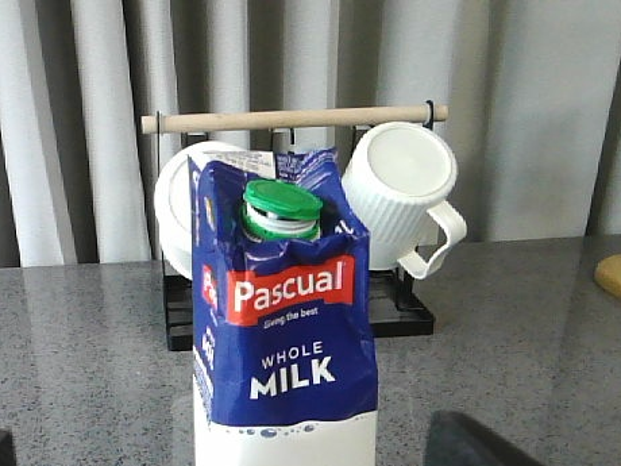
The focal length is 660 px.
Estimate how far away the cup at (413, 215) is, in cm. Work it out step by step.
Actual span ≈ 11.9 cm
Edge pixels: (382, 124), (432, 271)
Span in the image = √((432 - 382)² + (271 - 124)²) = 155 px
Distance from the camera = focal length × actual span / span in the image = 660 × 11.9 / 155 = 50.7 cm
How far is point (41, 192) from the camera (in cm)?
68.3
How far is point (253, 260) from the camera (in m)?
0.24
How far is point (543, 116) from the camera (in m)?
0.70
